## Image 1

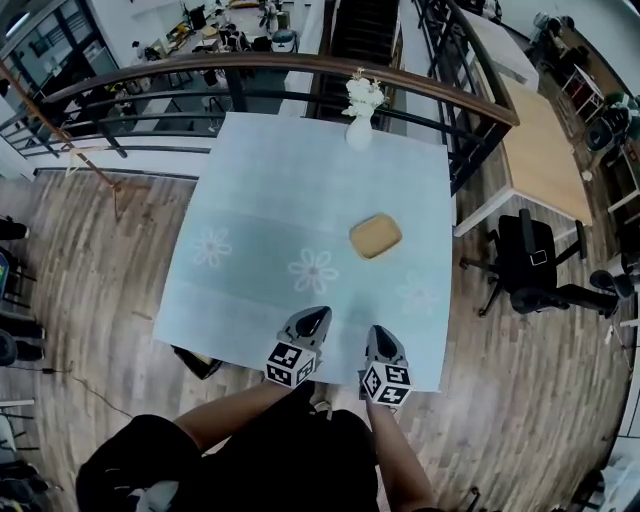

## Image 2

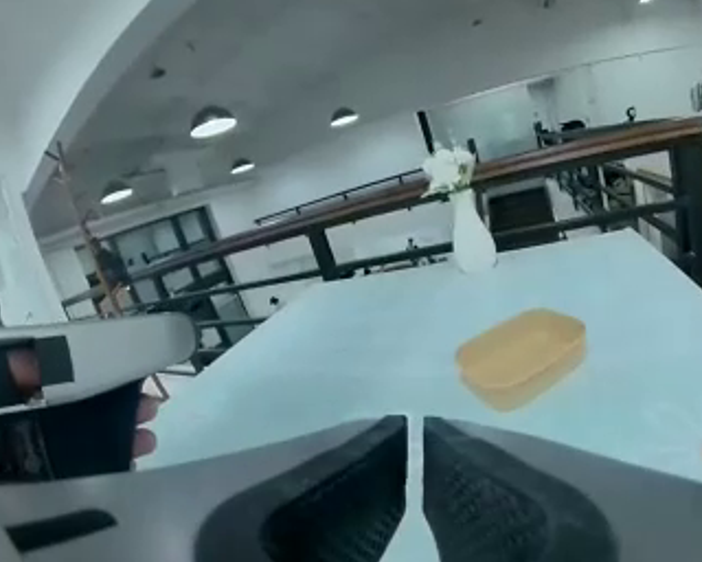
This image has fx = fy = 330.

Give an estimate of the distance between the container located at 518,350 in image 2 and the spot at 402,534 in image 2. approx. 264mm
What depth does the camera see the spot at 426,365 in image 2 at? approx. 496mm
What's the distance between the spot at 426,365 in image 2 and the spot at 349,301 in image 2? approx. 412mm
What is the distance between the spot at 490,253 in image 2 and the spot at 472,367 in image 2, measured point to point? approx. 416mm
